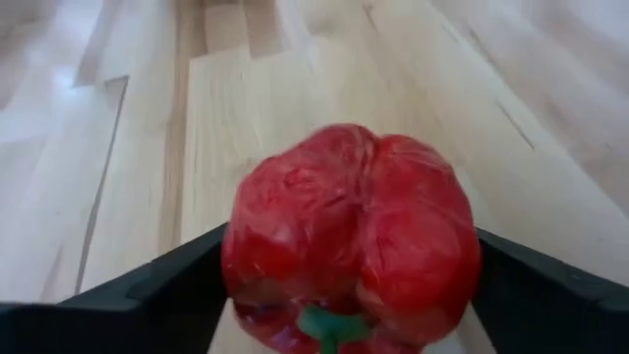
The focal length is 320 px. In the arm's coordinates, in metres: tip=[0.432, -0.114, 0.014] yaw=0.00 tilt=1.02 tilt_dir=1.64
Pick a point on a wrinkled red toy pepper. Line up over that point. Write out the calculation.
Wrinkled red toy pepper: at (350, 241)
Where the gripper would land: (346, 235)
Gap right in the picture ≈ 0.002 m
Gap up in the picture ≈ -0.020 m
Picture right, in the arm's axes = (cos(yaw), sin(yaw)) = (cos(0.00), sin(0.00)) = (1.000, 0.000)
Picture up, in the arm's axes = (-sin(yaw), cos(yaw)) = (0.000, 1.000)
Move = gap right × picture right + gap up × picture up = 0.002 × (1.000, 0.000) + (-0.020) × (0.000, 1.000) = (0.002, -0.020) m
Goal = tip + move = (0.432, -0.114) + (0.002, -0.020) = (0.434, -0.134) m
Distance to move = √(0.002² + (-0.020)²) = 0.02010 m
Lined up before the move (within 0.02 m)? 0.02010 ≥ 0.02, so no
